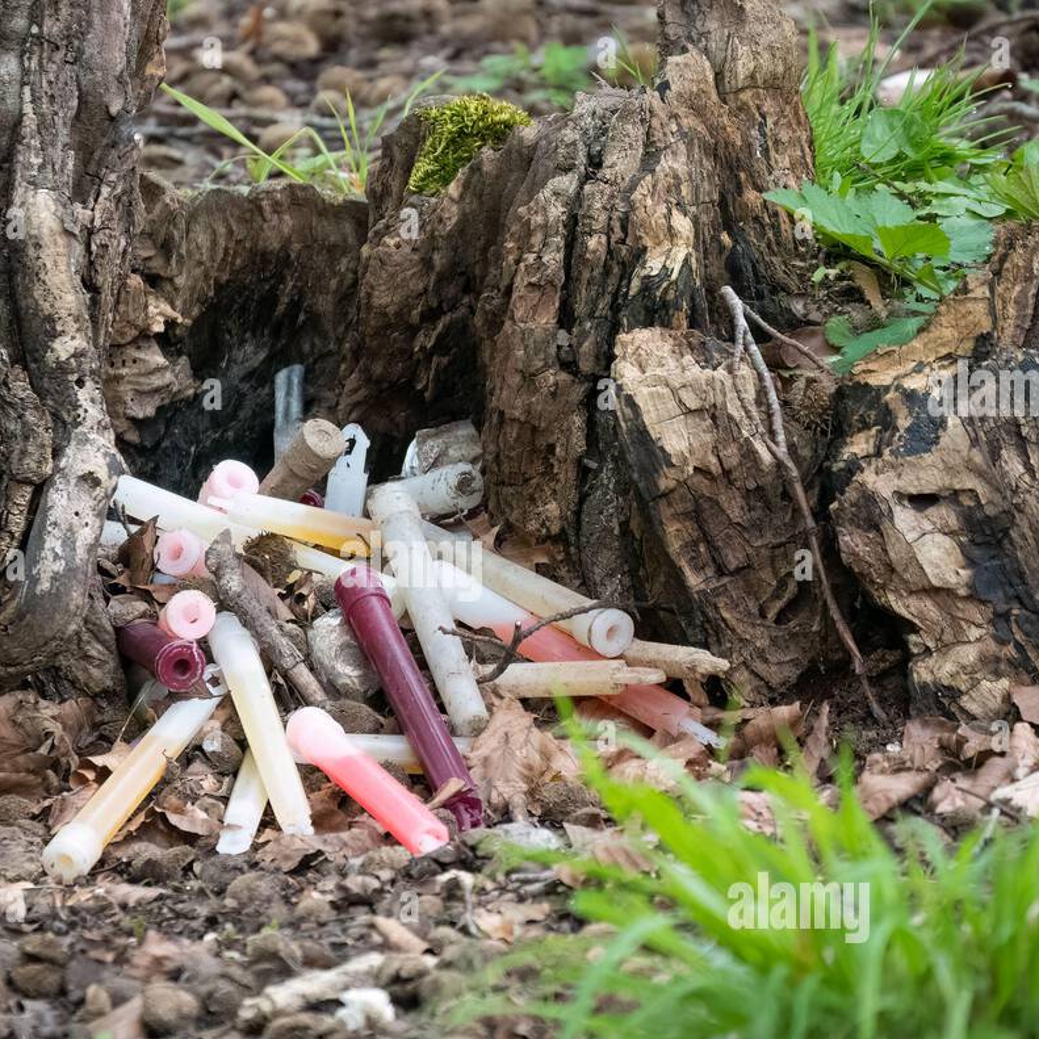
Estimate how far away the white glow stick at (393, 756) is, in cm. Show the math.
Edges: (296, 762), (470, 738)
True size ≈ 36.2 cm
Apparent size = √((470 − 296)² + (762 − 738)²) = 176 px
Focal length ≈ 1710 px
Depth = focal length × true size / apparent size = 1710 × 36.2 / 176 = 351.7 cm
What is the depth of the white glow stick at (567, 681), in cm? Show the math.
Edges: (490, 683), (665, 677)
True size ≈ 37.0 cm
Apparent size = √((665 − 490)² + (683 − 677)²) = 175 px
Depth = focal length × true size / apparent size = 1710 × 37.0 / 175 = 361.5 cm
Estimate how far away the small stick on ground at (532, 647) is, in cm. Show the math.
Edges: (444, 631), (602, 605)
True size ≈ 33.7 cm
Apparent size = √((602 − 444)² + (631 − 605)²) = 160 px
Depth = focal length × true size / apparent size = 1710 × 33.7 / 160 = 360.2 cm
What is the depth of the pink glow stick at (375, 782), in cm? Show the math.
Edges: (291, 714), (437, 850)
True size ≈ 38.9 cm
Apparent size = √((437 − 291)² + (850 − 714)²) = 200 px
Depth = focal length × true size / apparent size = 1710 × 38.9 / 200 = 332.6 cm
